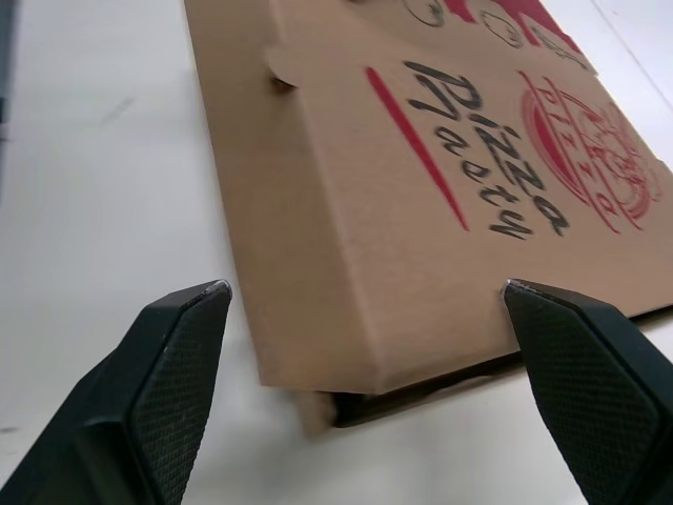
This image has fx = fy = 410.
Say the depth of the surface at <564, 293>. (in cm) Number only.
9
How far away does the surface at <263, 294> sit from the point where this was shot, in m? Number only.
0.11
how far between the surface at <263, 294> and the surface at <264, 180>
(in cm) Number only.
3
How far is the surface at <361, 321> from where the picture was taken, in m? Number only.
0.09
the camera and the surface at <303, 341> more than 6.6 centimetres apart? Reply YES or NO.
YES
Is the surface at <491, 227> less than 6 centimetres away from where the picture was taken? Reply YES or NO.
NO
